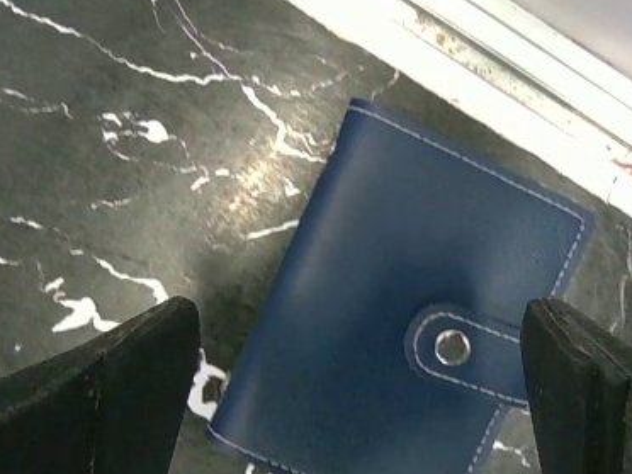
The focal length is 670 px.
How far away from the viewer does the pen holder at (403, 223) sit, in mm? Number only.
Not in view.
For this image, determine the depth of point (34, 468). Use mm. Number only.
82
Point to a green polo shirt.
Green polo shirt not visible.
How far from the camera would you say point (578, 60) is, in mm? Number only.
194
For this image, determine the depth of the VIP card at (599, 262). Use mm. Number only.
Not visible.
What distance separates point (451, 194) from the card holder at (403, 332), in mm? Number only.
40
